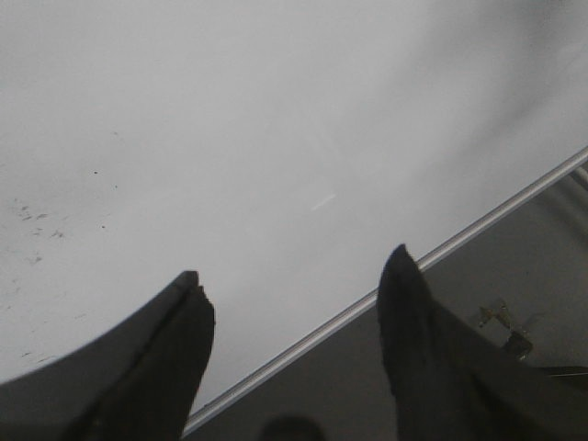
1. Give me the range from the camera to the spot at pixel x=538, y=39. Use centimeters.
39.7 centimeters
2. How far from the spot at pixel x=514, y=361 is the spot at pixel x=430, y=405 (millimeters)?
18 millimeters
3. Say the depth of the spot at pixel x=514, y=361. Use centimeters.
7.6 centimeters
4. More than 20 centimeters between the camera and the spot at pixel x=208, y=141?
Yes
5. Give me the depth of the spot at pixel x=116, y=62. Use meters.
0.284 meters
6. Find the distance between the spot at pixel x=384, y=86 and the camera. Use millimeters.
363 millimeters
